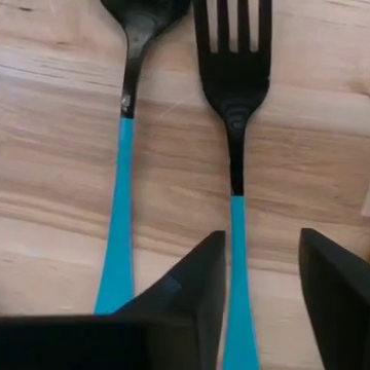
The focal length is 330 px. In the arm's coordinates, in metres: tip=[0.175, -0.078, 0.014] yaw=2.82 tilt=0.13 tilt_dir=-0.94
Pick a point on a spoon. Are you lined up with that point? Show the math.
Spoon: at (122, 154)
Spot straight below the gripper: (264, 215)
Gap right in the picture ~ -0.055 m
Gap up in the picture ~ 0.025 m
Picture right, in the arm's axes = (cos(yaw), sin(yaw)) = (cos(2.82), sin(2.82)) = (-0.949, 0.316)
Picture up, in the arm's axes = (-sin(yaw), cos(yaw)) = (-0.316, -0.949)
Move = gap right * picture right + gap up * picture up = -0.055 * (-0.949, 0.316) + 0.025 * (-0.316, -0.949) = (0.044, -0.041) m
New position = tip + move = (0.175, -0.078) + (0.044, -0.041) = (0.219, -0.119) m
Length of the move = sqrt(0.044**2 + (-0.041)**2) = 0.060 m
Lined up (within 0.02 m)? 0.060 >= 0.02, so no
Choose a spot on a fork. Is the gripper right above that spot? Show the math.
Fork: at (236, 113)
Spot straight below the gripper: (264, 215)
Gap right in the picture ~ -0.012 m
Gap up in the picture ~ 0.040 m
Picture right, in the arm's axes = (cos(yaw), sin(yaw)) = (cos(2.82), sin(2.82)) = (-0.949, 0.316)
Picture up, in the arm's axes = (-sin(yaw), cos(yaw)) = (-0.316, -0.949)
Move = gap right * picture right + gap up * picture up = -0.012 * (-0.949, 0.316) + 0.040 * (-0.316, -0.949) = (-0.001, -0.042) m
New position = tip + move = (0.175, -0.078) + (-0.001, -0.042) = (0.174, -0.120) m
Length of the move = sqrt((-0.001)**2 + (-0.042)**2) = 0.042 m
Lined up (within 0.02 m)? 0.042 >= 0.02, so no
